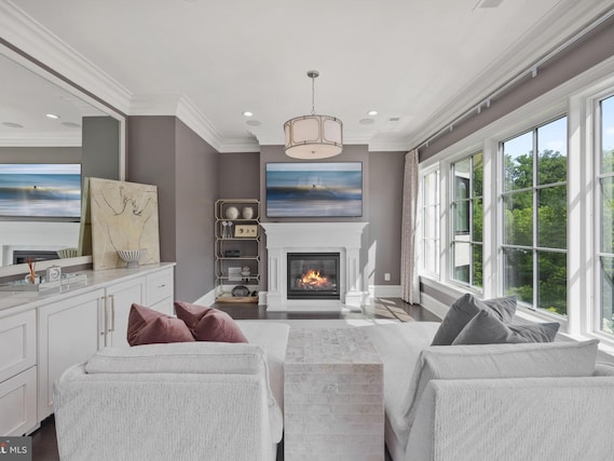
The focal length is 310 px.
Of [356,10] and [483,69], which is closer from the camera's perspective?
[356,10]

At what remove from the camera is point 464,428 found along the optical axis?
1.04 metres

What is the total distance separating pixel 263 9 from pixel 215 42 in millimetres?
589

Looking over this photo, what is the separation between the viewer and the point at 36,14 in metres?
2.18

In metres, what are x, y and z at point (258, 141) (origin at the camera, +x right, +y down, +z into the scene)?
(-0.82, -1.48, 5.14)

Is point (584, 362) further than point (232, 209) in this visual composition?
No

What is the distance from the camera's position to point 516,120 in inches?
111

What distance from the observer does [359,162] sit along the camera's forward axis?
16.5 ft

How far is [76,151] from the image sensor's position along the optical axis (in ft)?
9.27

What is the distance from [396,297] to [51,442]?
4.72 metres

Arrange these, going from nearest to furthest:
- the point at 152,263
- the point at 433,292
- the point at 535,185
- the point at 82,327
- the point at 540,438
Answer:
1. the point at 540,438
2. the point at 82,327
3. the point at 535,185
4. the point at 152,263
5. the point at 433,292

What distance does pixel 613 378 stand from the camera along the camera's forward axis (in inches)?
43.2

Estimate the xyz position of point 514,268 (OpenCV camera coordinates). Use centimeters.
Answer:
(206, 38, 310)

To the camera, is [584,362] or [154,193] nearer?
[584,362]

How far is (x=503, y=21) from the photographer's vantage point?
2.31 meters

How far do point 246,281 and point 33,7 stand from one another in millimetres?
4144

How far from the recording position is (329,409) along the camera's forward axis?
4.17ft

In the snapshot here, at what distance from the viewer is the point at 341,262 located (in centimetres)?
495

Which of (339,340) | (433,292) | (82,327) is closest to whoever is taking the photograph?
(339,340)

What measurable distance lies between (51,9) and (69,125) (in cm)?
93

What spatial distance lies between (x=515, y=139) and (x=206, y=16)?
3000 mm

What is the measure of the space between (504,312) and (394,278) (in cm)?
382

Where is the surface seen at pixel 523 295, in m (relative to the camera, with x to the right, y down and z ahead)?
(2.07, 0.62, 2.97)
